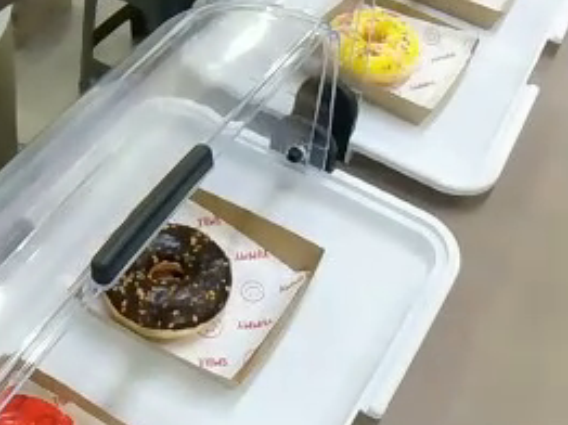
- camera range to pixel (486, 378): 22.1 in.
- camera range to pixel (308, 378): 21.0 in.
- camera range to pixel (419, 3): 32.7 in.
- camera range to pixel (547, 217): 26.3 in.
